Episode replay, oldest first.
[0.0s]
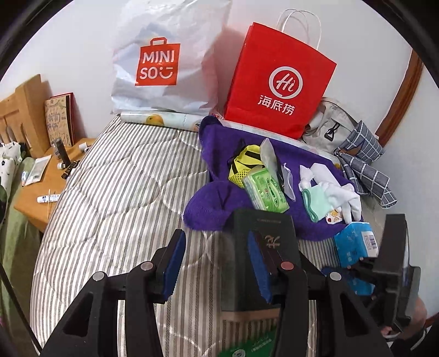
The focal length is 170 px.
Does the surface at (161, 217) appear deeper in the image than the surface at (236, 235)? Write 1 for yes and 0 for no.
1
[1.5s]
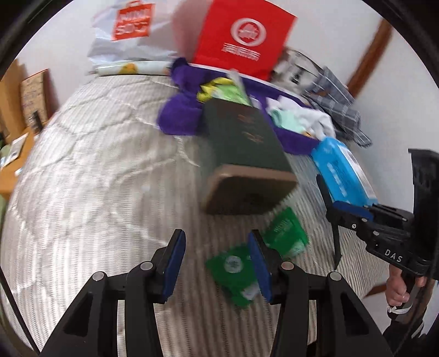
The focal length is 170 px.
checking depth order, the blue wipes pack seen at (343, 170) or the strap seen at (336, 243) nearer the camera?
The strap
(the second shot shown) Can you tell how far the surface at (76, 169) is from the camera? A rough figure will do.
146 millimetres
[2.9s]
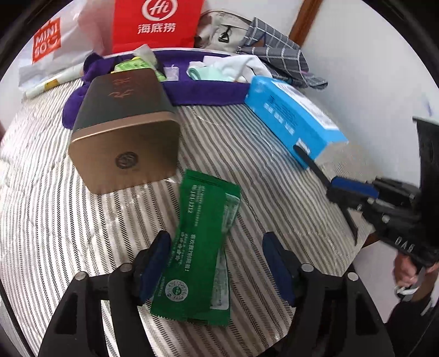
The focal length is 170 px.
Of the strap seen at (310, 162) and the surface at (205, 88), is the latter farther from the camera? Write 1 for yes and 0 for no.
1
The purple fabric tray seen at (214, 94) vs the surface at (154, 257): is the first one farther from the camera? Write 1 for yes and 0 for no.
1
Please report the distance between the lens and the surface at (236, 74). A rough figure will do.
252 millimetres
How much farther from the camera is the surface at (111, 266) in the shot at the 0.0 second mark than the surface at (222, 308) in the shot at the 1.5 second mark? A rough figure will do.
39 millimetres
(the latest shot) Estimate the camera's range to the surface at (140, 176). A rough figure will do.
128 millimetres
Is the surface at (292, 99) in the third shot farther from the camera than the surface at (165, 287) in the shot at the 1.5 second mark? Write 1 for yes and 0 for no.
1
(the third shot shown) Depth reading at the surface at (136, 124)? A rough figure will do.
89 millimetres
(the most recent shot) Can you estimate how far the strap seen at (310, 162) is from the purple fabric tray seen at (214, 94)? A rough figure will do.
161 millimetres
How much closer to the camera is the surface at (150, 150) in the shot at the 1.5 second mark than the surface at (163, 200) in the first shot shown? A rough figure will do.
48 millimetres
